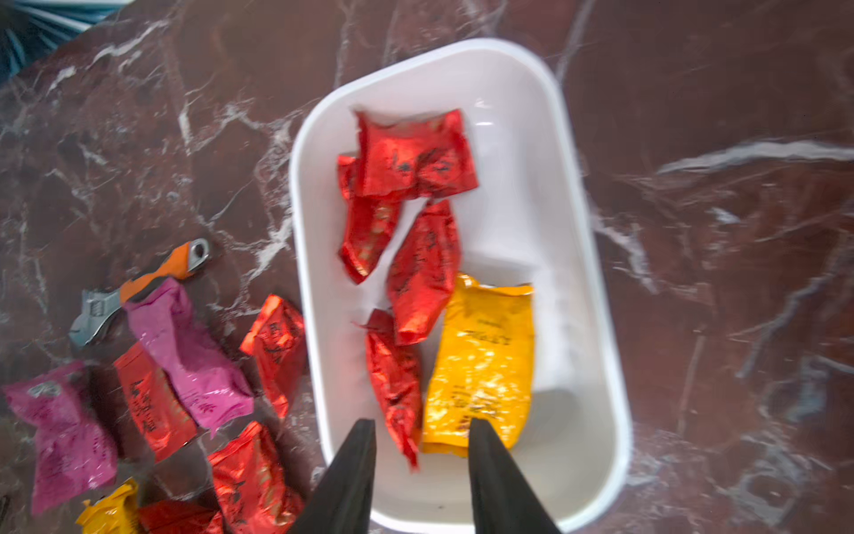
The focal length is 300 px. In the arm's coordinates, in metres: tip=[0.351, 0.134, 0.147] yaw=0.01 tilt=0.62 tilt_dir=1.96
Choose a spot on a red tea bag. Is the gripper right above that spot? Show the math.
Red tea bag: pixel (392, 362)
Spot straight below the gripper: (460, 369)
Offset right in the picture ≈ -0.041 m
Offset up in the picture ≈ 0.003 m
Picture right, in the arm's axes = (cos(yaw), sin(yaw)) = (cos(0.01), sin(0.01)) = (1.000, 0.010)
Picture up, in the arm's axes = (-sin(yaw), cos(yaw)) = (-0.010, 1.000)
Move = offset right * picture right + offset up * picture up = -0.041 * (1.000, 0.010) + 0.003 * (-0.010, 1.000) = (-0.041, 0.003) m
New position = tip + move = (0.351, 0.134) + (-0.041, 0.003) = (0.310, 0.137) m
Distance to move = sqrt((-0.041)^2 + 0.003^2) = 0.041 m
Lined up (within 0.02 m)? 0.041 >= 0.02, so no
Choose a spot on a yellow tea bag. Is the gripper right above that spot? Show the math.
Yellow tea bag: pixel (485, 362)
Spot straight below the gripper: (460, 369)
Offset right in the picture ≈ 0.014 m
Offset up in the picture ≈ 0.005 m
Picture right, in the arm's axes = (cos(yaw), sin(yaw)) = (cos(0.01), sin(0.01)) = (1.000, 0.010)
Picture up, in the arm's axes = (-sin(yaw), cos(yaw)) = (-0.010, 1.000)
Move = offset right * picture right + offset up * picture up = 0.014 * (1.000, 0.010) + 0.005 * (-0.010, 1.000) = (0.014, 0.005) m
New position = tip + move = (0.351, 0.134) + (0.014, 0.005) = (0.365, 0.139) m
Distance to move = sqrt(0.014^2 + 0.005^2) = 0.015 m
Lined up (within 0.02 m)? 0.015 < 0.02, so yes
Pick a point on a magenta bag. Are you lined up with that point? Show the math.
Magenta bag: pixel (209, 382)
Spot straight below the gripper: (460, 369)
Offset right in the picture ≈ -0.205 m
Offset up in the picture ≈ -0.024 m
Picture right, in the arm's axes = (cos(yaw), sin(yaw)) = (cos(0.01), sin(0.01)) = (1.000, 0.010)
Picture up, in the arm's axes = (-sin(yaw), cos(yaw)) = (-0.010, 1.000)
Move = offset right * picture right + offset up * picture up = -0.205 * (1.000, 0.010) + (-0.024) * (-0.010, 1.000) = (-0.205, -0.026) m
New position = tip + move = (0.351, 0.134) + (-0.205, -0.026) = (0.146, 0.108) m
Distance to move = sqrt((-0.205)^2 + (-0.026)^2) = 0.207 m
Lined up (within 0.02 m)? 0.207 >= 0.02, so no
